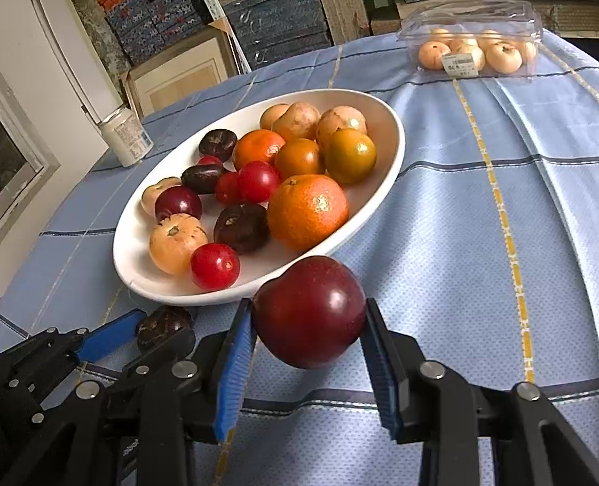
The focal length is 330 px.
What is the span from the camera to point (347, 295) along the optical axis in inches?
4.14

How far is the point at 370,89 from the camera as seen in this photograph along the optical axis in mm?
354

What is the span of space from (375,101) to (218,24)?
1.229 meters

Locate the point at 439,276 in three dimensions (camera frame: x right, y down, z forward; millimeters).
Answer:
(79, 19, 173)

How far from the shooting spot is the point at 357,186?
0.226 metres

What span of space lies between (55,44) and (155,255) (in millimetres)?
1617

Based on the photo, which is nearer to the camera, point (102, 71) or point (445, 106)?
point (445, 106)

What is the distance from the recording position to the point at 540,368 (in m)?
0.116

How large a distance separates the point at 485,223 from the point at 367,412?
0.435 feet

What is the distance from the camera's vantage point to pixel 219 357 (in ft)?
0.279

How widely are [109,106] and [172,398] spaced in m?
1.773

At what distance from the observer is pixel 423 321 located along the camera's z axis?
0.160 m

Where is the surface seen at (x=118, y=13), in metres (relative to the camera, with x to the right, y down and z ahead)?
(-0.954, -1.177, 1.198)

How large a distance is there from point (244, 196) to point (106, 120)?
15.39 inches

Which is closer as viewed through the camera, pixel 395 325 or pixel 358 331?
pixel 358 331

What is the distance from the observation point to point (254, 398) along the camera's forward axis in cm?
16.5

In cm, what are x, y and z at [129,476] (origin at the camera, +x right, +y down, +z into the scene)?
(-10.7, 14.8, 14.6)

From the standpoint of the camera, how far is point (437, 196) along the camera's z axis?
8.28 inches

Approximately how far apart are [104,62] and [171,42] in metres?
0.382

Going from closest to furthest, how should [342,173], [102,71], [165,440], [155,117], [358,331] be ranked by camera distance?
[165,440], [358,331], [342,173], [155,117], [102,71]

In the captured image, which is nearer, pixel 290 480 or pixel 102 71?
pixel 290 480

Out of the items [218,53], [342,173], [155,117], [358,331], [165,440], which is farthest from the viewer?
[218,53]

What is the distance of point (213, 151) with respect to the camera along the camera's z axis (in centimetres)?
32.6
